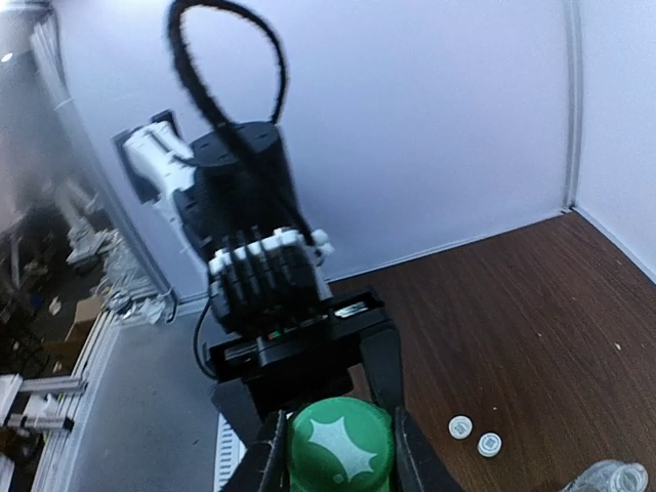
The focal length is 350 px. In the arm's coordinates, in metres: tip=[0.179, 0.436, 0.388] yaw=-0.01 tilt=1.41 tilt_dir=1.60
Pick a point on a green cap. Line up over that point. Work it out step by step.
Green cap: pixel (340, 445)
Where the gripper would land: (338, 430)
Gap right in the image ~ 0.003 m
Gap up in the image ~ -0.009 m
Image right, in the arm's axes = (cos(yaw), sin(yaw)) = (cos(-0.01), sin(-0.01)) = (1.000, -0.010)
Image up, in the arm's axes = (-sin(yaw), cos(yaw)) = (0.010, 1.000)
Move = gap right * image right + gap up * image up = 0.003 * (1.000, -0.010) + (-0.009) * (0.010, 1.000) = (0.003, -0.009) m
Goal = tip + move = (0.179, 0.436) + (0.003, -0.009) = (0.182, 0.427) m
Length of the move = sqrt(0.003**2 + (-0.009)**2) = 0.009 m
Lined up before moving (within 0.02 m)? 0.009 < 0.02, so yes
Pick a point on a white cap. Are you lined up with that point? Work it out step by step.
White cap: pixel (461, 425)
Where the gripper would land: (338, 430)
Gap right in the image ~ 0.086 m
Gap up in the image ~ 0.157 m
Image right, in the arm's axes = (cos(yaw), sin(yaw)) = (cos(-0.01), sin(-0.01)) = (1.000, -0.010)
Image up, in the arm's axes = (-sin(yaw), cos(yaw)) = (0.010, 1.000)
Move = gap right * image right + gap up * image up = 0.086 * (1.000, -0.010) + 0.157 * (0.010, 1.000) = (0.088, 0.156) m
Goal = tip + move = (0.179, 0.436) + (0.088, 0.156) = (0.267, 0.592) m
Length of the move = sqrt(0.088**2 + 0.156**2) = 0.179 m
Lined up (within 0.02 m)? 0.179 >= 0.02, so no
